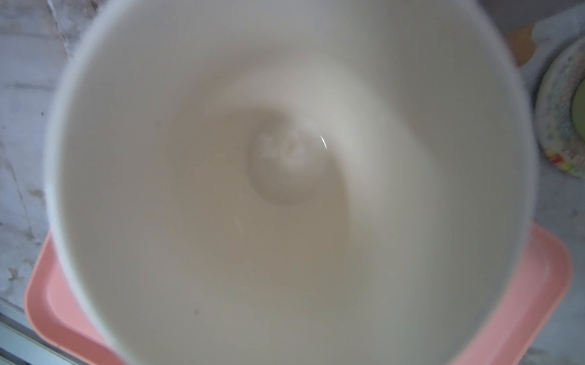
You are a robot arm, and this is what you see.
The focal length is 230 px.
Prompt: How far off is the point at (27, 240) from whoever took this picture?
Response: 18.7 cm.

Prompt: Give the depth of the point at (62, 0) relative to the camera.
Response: 16.9 cm.

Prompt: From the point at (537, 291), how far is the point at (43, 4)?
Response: 44.9 cm.

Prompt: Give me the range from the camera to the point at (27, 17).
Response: 17.0 cm.

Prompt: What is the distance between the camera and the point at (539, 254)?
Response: 19.2 cm.

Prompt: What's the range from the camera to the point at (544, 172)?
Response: 18.9 cm.

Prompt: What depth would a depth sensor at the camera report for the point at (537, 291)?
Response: 19.5 cm.

